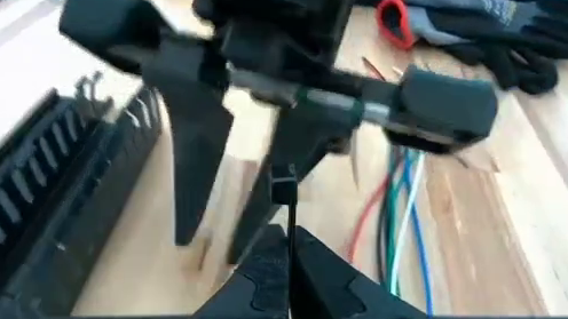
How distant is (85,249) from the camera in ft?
0.606

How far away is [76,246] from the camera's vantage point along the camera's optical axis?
176mm

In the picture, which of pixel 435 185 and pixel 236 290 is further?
pixel 435 185

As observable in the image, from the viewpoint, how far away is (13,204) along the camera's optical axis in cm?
19.0

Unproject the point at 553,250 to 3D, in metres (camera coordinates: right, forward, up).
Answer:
(0.169, 0.242, -0.058)

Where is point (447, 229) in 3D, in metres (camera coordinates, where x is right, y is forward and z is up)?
(0.105, 0.245, -0.046)

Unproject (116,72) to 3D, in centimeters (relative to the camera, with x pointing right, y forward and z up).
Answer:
(-15.8, 34.2, 8.2)

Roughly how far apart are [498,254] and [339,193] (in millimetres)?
103

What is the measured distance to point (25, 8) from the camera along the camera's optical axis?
0.421 m

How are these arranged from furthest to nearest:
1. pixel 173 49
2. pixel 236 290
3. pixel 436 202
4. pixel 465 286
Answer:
pixel 436 202 > pixel 465 286 > pixel 173 49 > pixel 236 290

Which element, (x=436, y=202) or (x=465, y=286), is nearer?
(x=465, y=286)

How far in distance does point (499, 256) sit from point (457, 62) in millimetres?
251

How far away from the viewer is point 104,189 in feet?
0.662

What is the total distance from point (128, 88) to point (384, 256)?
10.01 inches

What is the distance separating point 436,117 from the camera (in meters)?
0.164

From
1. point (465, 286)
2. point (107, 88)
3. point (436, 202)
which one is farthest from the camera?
point (107, 88)

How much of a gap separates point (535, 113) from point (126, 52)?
0.355 meters

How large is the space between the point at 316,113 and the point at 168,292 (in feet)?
0.399

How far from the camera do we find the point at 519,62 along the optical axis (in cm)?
40.3

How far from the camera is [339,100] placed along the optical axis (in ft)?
0.570

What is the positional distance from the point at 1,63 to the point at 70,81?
0.079 metres

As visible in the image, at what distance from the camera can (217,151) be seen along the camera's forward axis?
182 millimetres
